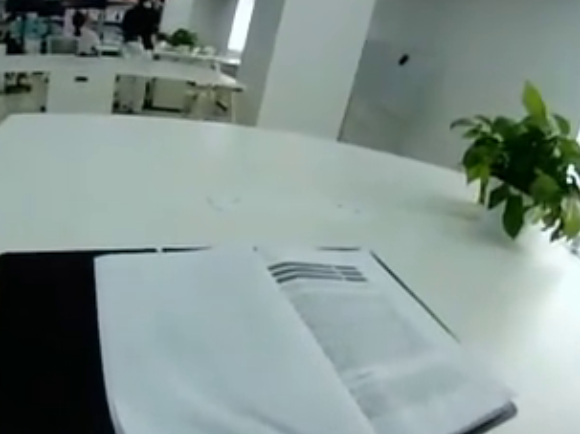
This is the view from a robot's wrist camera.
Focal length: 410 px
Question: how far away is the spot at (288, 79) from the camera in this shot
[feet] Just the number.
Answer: 9.5

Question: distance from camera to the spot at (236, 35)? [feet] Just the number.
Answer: 20.5

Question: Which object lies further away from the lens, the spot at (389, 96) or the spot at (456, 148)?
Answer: spot at (389, 96)

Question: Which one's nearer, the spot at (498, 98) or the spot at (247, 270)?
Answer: spot at (247, 270)

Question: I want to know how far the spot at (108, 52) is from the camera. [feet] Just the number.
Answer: 11.0

